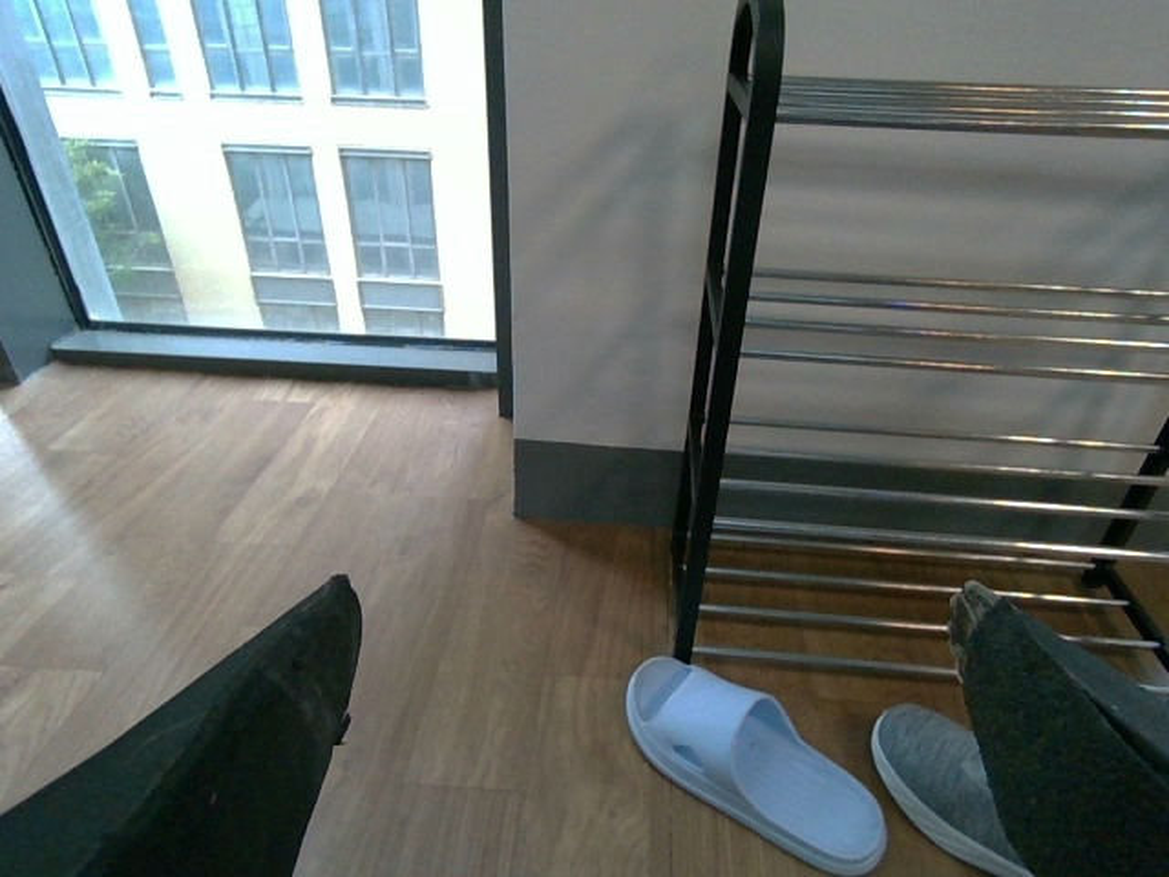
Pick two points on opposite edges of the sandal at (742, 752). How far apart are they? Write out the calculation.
Real span ≈ 23.1 cm
Edges: (628, 683), (886, 839)
Span in pixels = sqrt((886 - 628)^2 + (839 - 683)^2) = 301 px
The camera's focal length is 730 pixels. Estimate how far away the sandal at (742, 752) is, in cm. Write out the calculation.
Distance from the camera = focal length * real span / span in pixels = 730 * 23.1 / 301 = 56.0 cm
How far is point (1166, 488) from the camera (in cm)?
75.0
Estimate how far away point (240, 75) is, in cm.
120.4
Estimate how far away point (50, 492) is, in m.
0.95
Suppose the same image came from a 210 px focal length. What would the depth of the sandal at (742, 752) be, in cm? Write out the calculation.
Distance from the camera = focal length * real span / span in pixels = 210 * 23.1 / 301 = 16.1 cm
